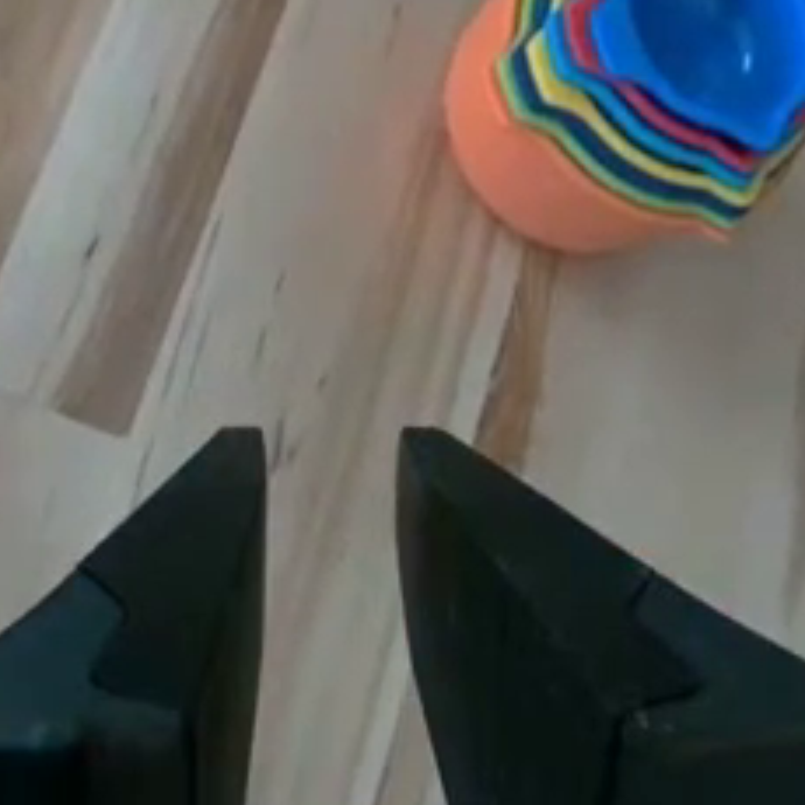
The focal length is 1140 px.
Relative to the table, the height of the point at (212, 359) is 0.0 inches.
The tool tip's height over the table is 6.9 inches.
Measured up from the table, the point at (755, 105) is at 2.9 inches.
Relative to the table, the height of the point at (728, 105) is 2.8 inches.
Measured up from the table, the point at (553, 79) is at 2.5 inches.
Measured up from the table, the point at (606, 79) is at 2.7 inches.
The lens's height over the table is 11.0 inches.
